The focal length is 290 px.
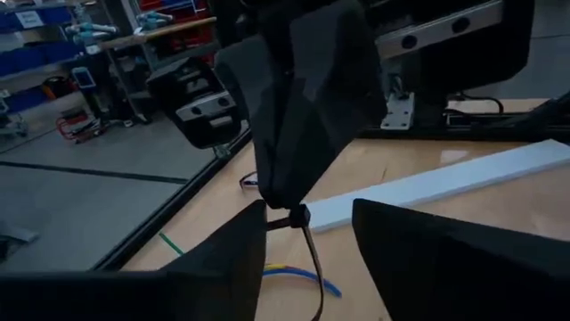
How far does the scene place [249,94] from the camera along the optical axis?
0.409ft

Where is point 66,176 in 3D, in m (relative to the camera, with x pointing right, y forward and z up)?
(-2.069, 2.677, -0.122)

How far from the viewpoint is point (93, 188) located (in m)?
2.373

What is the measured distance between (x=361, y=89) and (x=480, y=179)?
0.358 metres

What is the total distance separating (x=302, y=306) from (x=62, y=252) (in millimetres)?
2034

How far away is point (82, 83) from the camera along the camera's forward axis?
10.853ft

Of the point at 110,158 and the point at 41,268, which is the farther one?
the point at 110,158

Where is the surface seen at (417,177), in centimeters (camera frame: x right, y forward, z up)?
(19.0, 41.8, -2.2)

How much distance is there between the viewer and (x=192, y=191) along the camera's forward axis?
498 mm

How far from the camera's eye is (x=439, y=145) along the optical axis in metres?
0.489

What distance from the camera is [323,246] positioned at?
34.8 centimetres

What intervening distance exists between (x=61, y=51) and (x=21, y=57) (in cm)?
45.3

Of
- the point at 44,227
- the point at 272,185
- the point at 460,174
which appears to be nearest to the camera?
the point at 272,185

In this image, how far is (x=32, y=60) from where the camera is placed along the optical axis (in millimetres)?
3923

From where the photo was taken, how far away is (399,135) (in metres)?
0.531

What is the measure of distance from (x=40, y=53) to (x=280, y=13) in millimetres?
5309

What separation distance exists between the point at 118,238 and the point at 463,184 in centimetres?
191.2

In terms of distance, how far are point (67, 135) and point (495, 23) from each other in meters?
4.182

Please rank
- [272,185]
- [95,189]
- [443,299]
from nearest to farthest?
1. [443,299]
2. [272,185]
3. [95,189]

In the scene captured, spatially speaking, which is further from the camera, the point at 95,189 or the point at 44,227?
the point at 95,189

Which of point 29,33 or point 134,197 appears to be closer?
point 134,197

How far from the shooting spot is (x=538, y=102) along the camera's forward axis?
529 mm

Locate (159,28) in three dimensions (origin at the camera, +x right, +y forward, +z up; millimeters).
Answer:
(-1631, 3674, 1732)
